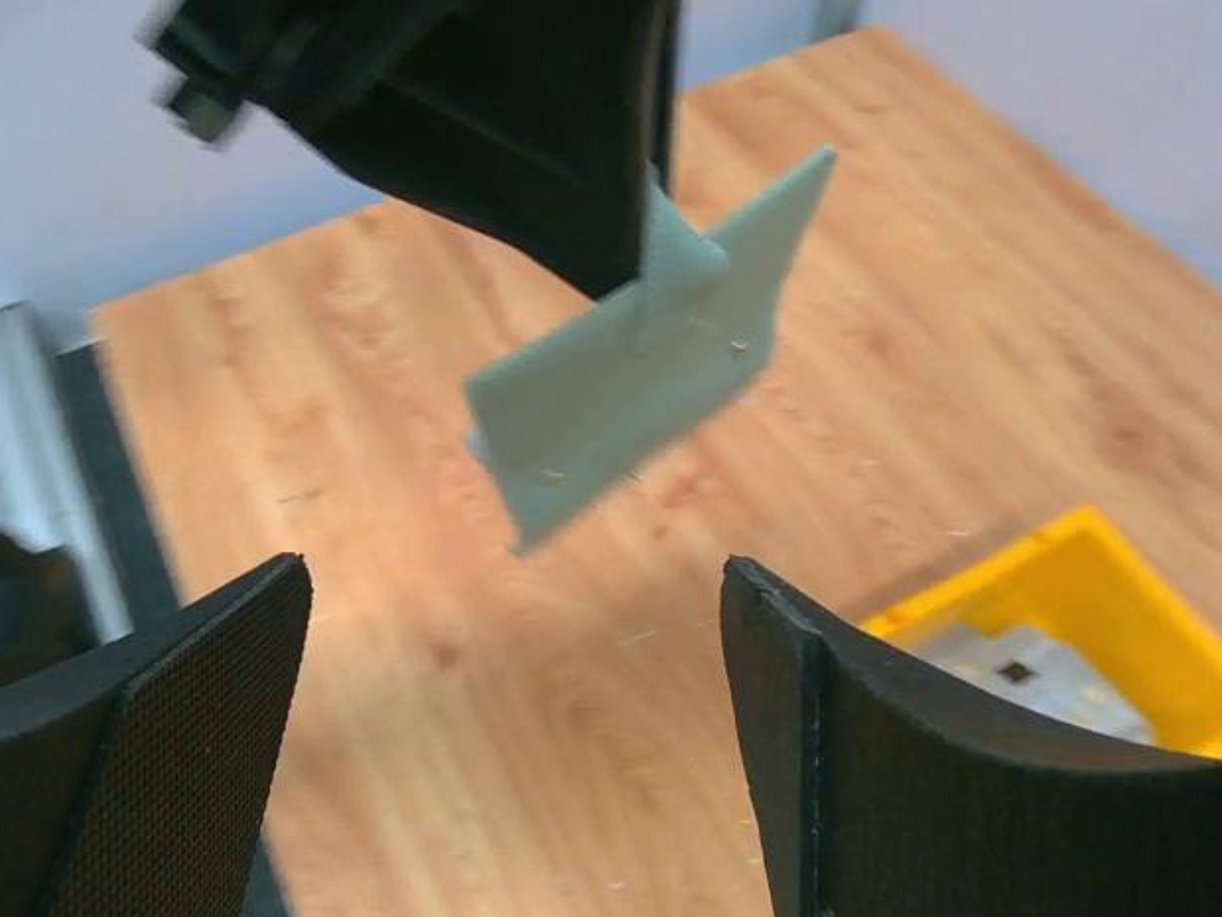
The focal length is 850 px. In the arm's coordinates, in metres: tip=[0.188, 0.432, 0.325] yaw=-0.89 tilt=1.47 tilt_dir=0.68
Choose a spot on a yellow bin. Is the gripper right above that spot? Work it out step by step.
Yellow bin: pixel (1069, 582)
Spot straight below the gripper: (527, 872)
Error right in the image ≈ 0.275 m
Error up in the image ≈ 0.125 m
Image right, in the arm's axes = (cos(yaw), sin(yaw)) = (cos(-0.89), sin(-0.89)) = (0.629, -0.777)
Image up, in the arm's axes = (-sin(yaw), cos(yaw)) = (0.777, 0.629)
Move = error right * image right + error up * image up = 0.275 * (0.629, -0.777) + 0.125 * (0.777, 0.629) = (0.270, -0.135) m
Target = tip + move = (0.188, 0.432) + (0.270, -0.135) = (0.458, 0.297) m
Length of the move = sqrt(0.270^2 + (-0.135)^2) = 0.302 m
Lined up (within 0.02 m)? 0.302 >= 0.02, so no
